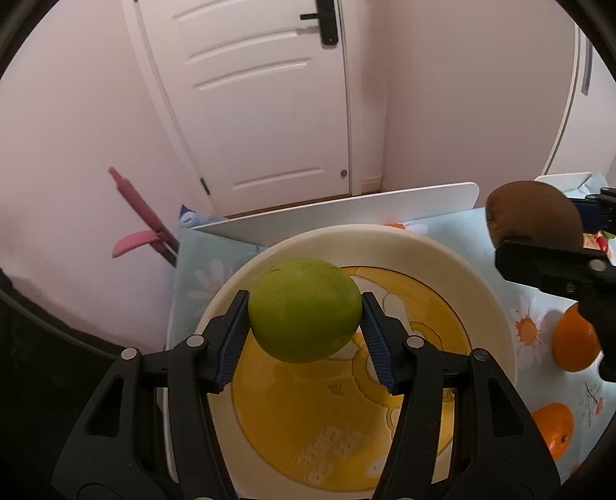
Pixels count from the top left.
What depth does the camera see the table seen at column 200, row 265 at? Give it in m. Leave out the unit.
0.156

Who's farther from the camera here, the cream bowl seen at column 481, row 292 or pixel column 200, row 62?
pixel column 200, row 62

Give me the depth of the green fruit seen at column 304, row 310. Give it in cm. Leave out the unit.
8.6

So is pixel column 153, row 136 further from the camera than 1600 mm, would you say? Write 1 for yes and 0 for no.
0

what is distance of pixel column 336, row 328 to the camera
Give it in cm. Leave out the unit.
9.0

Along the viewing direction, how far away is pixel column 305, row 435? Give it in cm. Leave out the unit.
10.4

